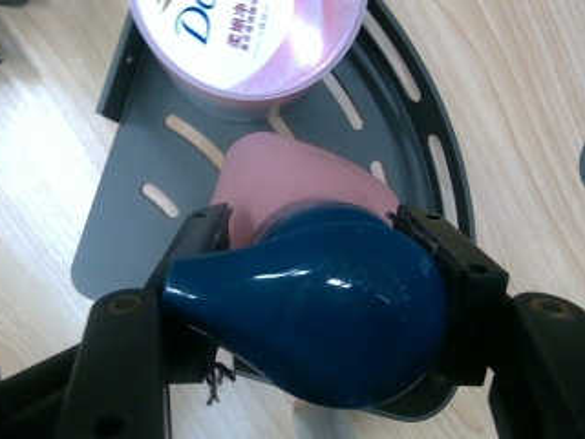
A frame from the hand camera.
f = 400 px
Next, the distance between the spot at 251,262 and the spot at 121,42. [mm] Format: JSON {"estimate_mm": 155}
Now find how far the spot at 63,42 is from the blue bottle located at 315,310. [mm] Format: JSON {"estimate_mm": 221}
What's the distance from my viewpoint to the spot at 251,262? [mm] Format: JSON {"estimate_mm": 74}
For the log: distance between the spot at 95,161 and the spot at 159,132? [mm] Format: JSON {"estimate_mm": 40}
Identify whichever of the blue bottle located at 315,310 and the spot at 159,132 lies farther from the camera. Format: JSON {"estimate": "spot at 159,132"}
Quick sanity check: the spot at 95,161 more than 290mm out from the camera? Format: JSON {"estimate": false}
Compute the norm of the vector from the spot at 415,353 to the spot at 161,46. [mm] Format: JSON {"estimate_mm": 141}
